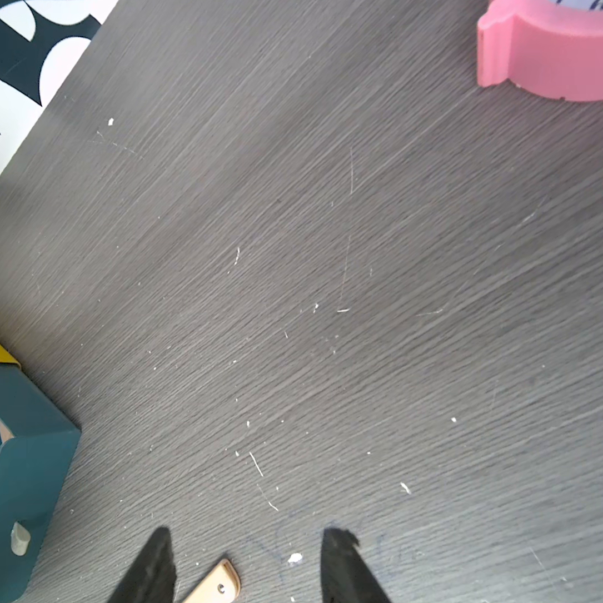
Only counting the approach direction, the round pink plastic clock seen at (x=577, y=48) is forward of the fingertip plane by 4.9 in.
In the wrist camera image, pointing straight at the round pink plastic clock requires the gripper to move up.
With respect to the fingers, the round pink plastic clock is located on the right.
